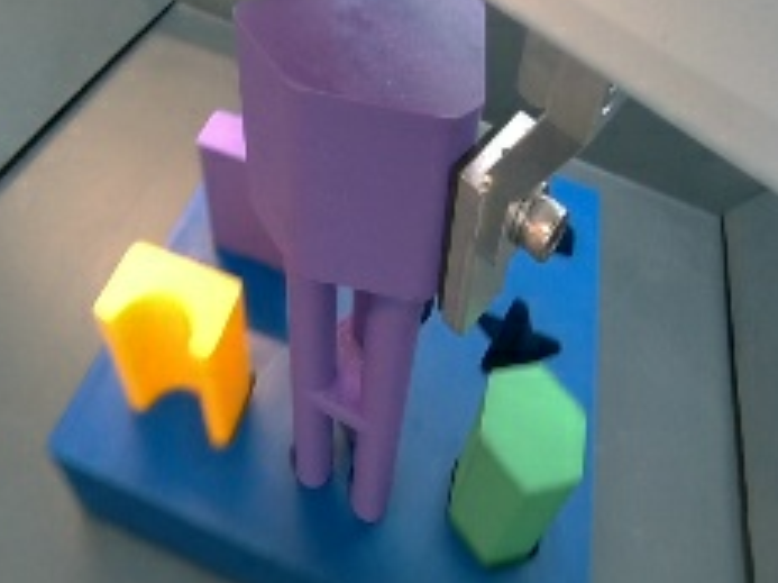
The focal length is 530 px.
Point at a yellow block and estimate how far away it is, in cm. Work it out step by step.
Position in the image: (170, 321)
Edges: (99, 304), (249, 373)
Apparent span = √((249 - 99)² + (373 - 304)²) = 165 px
Actual span ≈ 6.3 cm
Distance from the camera = focal length · actual span / apparent span = 530 · 6.3 / 165 = 20.2 cm
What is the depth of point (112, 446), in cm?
22.2
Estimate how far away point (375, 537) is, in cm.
21.4
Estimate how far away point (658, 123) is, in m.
0.395
